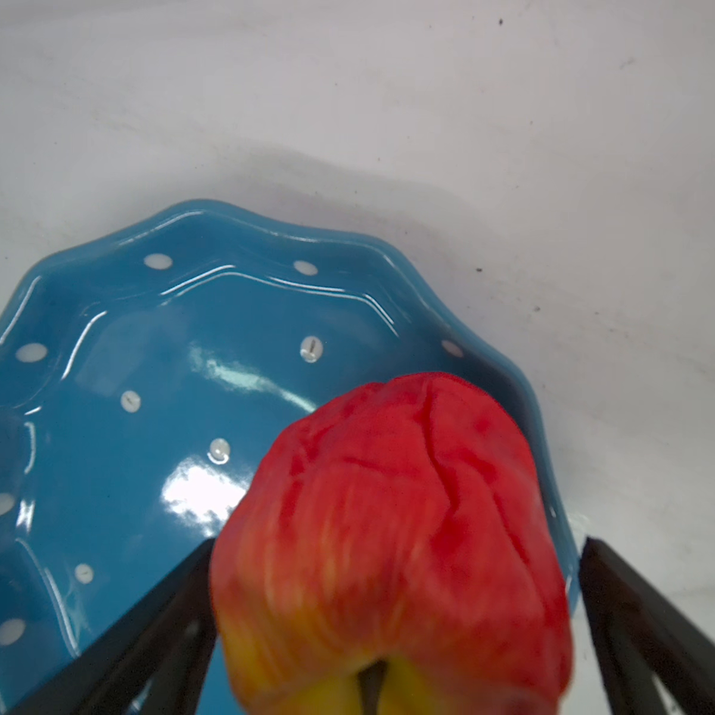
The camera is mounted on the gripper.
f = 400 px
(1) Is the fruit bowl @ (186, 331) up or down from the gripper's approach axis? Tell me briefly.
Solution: It's up.
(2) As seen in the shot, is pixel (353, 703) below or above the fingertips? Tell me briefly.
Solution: Pixel (353, 703) appears below the fingertips in the shot.
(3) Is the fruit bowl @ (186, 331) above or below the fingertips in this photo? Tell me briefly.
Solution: The fruit bowl @ (186, 331) appears above the fingertips in the photo.
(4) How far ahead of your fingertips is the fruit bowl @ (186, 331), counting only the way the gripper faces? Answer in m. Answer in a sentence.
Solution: Counting only the direction the gripper points, the fruit bowl @ (186, 331) is ahead of the jaw tips by 0.047 m.
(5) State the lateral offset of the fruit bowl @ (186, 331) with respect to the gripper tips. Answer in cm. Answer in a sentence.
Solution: With respect to the gripper tips, the lateral displacement of the fruit bowl @ (186, 331) is 6.7 cm to the left.
